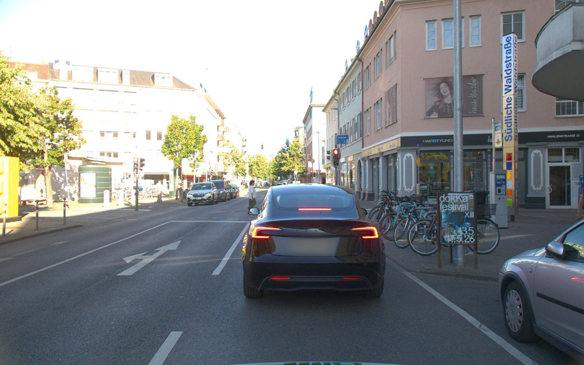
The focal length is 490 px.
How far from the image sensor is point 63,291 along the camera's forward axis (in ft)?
22.6

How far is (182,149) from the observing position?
174 ft

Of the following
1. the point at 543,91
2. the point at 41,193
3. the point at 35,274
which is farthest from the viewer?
the point at 41,193

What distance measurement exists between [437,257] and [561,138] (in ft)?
61.4

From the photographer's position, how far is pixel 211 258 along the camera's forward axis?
31.9 feet

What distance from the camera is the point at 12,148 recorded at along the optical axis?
20.9 m

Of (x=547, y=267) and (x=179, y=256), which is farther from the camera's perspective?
(x=179, y=256)

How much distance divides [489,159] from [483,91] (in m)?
3.43

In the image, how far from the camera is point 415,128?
27.2 metres

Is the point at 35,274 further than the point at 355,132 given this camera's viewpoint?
No

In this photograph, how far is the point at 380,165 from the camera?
108 feet

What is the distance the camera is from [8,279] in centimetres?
805

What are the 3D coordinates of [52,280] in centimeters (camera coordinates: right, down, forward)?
(-388, 153, 780)

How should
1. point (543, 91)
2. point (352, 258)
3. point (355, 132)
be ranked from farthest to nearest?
point (355, 132) → point (543, 91) → point (352, 258)

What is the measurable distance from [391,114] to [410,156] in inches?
142

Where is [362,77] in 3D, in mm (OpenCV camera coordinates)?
(5357, -7985, 40142)

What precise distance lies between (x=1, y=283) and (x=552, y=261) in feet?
25.3

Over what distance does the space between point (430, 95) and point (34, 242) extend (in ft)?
67.5

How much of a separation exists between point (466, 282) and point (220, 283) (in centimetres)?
371

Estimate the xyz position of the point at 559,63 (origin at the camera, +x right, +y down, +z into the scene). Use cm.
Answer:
(531, -223, 993)

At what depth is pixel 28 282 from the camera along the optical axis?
7.78m

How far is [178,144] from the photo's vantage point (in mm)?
43550

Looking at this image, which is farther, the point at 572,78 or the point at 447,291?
the point at 572,78
